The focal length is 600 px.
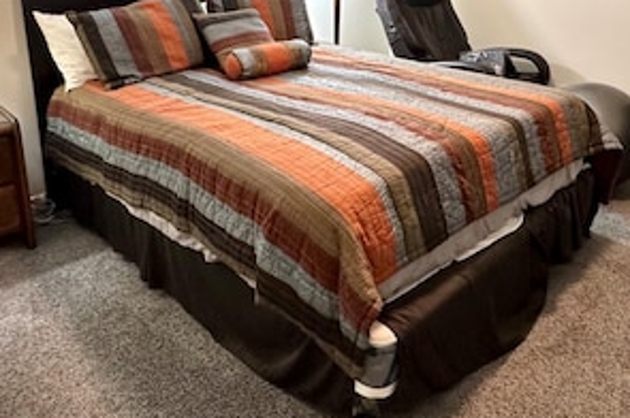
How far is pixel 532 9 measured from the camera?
3.69m

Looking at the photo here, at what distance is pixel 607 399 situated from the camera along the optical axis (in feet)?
5.95

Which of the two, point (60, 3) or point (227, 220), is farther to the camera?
point (60, 3)

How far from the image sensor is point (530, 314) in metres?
2.13

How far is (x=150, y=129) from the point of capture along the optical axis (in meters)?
2.19

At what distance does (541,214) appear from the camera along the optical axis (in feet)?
7.22

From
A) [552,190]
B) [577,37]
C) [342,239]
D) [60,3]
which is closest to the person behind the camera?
[342,239]

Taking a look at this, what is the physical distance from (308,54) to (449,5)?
143 centimetres

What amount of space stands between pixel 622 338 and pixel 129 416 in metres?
1.60

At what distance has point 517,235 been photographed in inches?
81.3

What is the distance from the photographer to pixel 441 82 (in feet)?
8.29

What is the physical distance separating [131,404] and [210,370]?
243mm

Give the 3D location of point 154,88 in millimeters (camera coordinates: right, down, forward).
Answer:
(-682, -534, 2584)

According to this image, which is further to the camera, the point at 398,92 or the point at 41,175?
the point at 41,175

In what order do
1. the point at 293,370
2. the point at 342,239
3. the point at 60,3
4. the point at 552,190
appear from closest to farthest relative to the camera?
the point at 342,239, the point at 293,370, the point at 552,190, the point at 60,3

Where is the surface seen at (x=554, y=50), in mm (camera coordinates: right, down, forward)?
(1559, -1038, 3665)

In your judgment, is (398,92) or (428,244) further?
(398,92)

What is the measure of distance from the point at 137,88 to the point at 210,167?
0.92 meters

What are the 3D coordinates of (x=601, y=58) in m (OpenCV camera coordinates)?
(1.77, -0.93, 3.46)

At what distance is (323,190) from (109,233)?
4.67 feet

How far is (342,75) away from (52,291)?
147 centimetres

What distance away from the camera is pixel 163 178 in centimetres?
212

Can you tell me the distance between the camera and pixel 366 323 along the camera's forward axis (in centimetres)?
154
